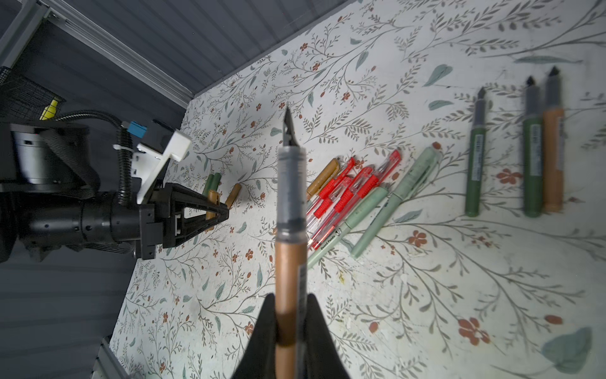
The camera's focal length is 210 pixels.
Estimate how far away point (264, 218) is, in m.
0.352
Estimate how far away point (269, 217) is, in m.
0.346
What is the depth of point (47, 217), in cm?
21.1
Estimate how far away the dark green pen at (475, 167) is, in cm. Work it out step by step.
Actual size ≈ 12.3 cm
Opposite edges: (471, 216), (482, 88)
Size in the image = √((482 - 471)² + (216 - 88)²) = 128 px
Distance = focal length × actual size / size in the image = 210 × 12.3 / 128 = 20.2 cm
